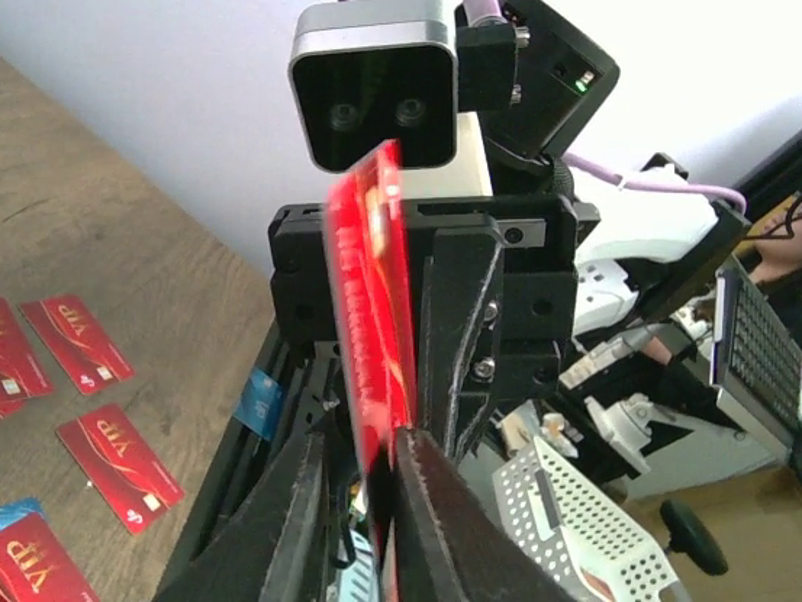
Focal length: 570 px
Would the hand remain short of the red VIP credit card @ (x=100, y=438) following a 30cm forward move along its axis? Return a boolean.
false
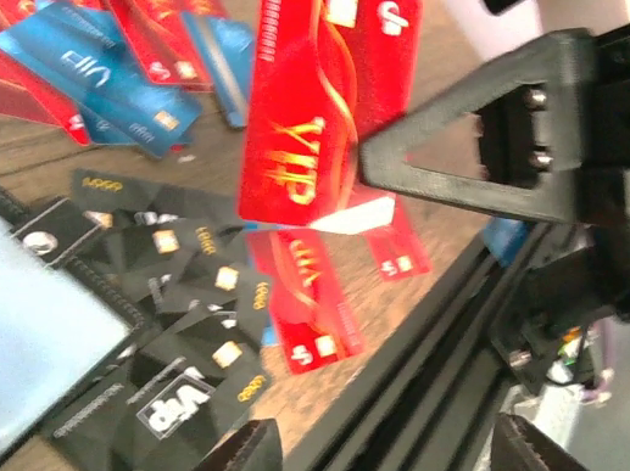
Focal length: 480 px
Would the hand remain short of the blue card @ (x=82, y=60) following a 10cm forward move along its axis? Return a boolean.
true
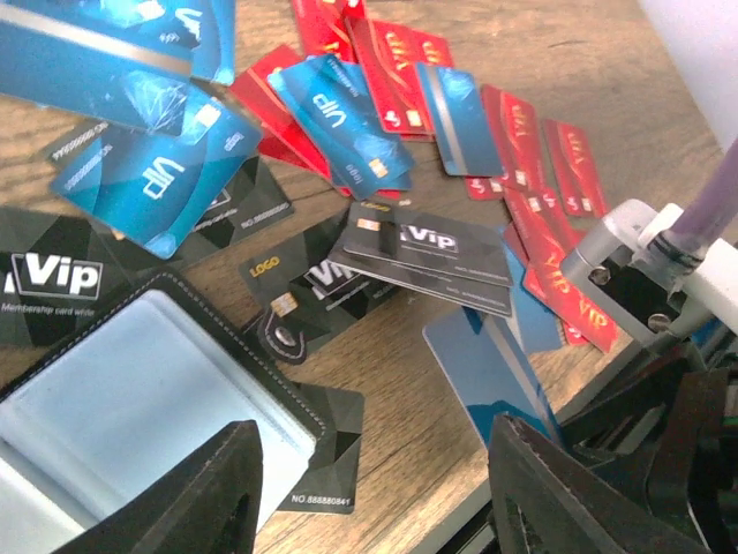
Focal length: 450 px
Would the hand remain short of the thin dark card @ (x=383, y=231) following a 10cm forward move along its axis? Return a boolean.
true
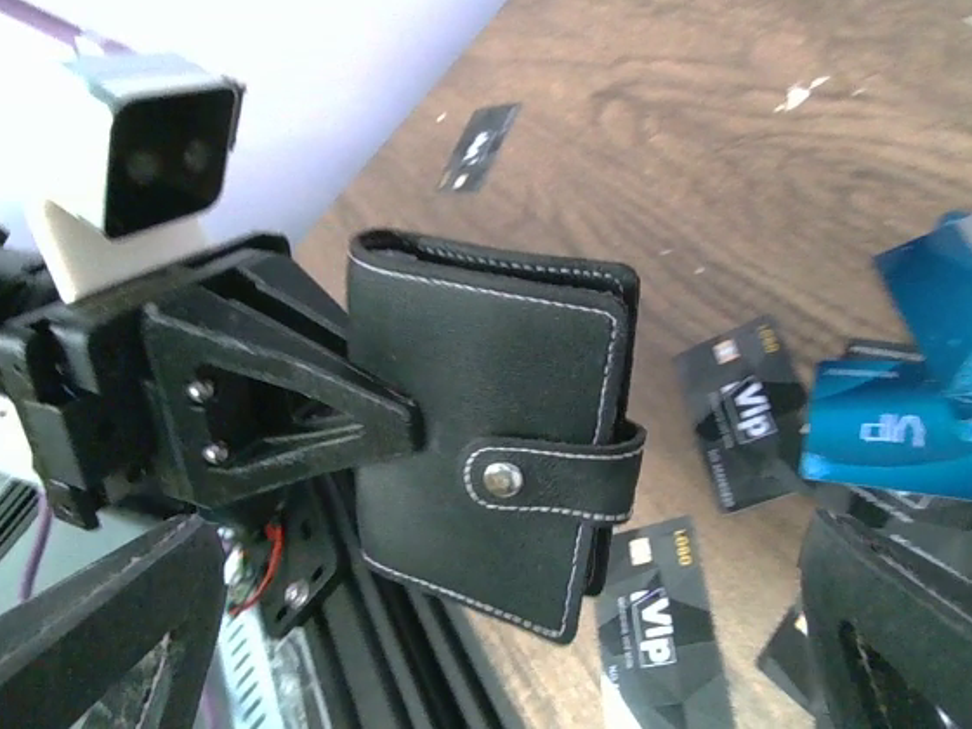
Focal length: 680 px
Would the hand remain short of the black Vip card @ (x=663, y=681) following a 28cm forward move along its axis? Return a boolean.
false
